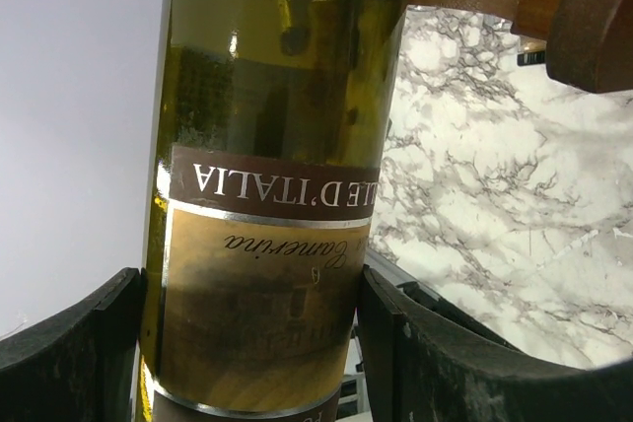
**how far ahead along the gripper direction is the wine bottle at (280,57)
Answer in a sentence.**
The approach depth from the fingertips to the wine bottle at (280,57) is about 1.3 centimetres.

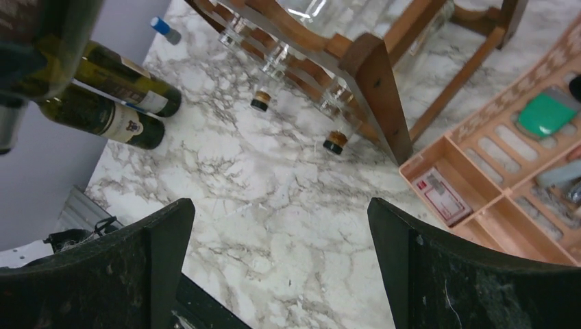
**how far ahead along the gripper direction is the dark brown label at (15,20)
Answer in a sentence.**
The approach depth from the fingertips to the dark brown label at (15,20) is about 10.6 centimetres.

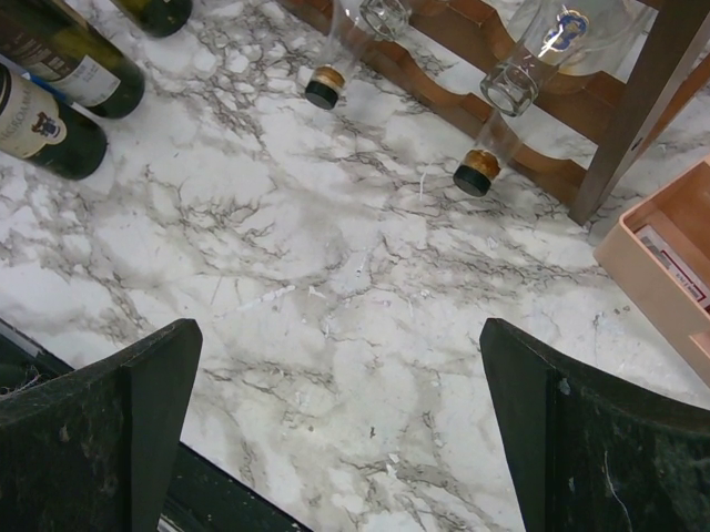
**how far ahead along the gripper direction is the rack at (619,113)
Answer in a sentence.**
The approach depth from the fingertips to the rack at (619,113) is about 12.4 centimetres.

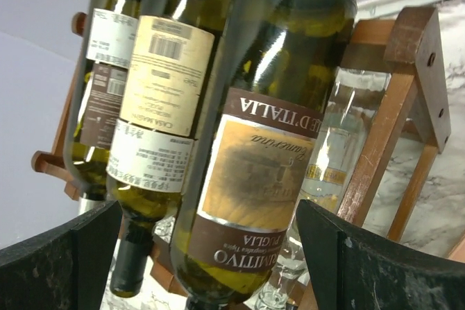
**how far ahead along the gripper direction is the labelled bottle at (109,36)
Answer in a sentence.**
The approach depth from the fingertips to the labelled bottle at (109,36) is about 18.3 centimetres.

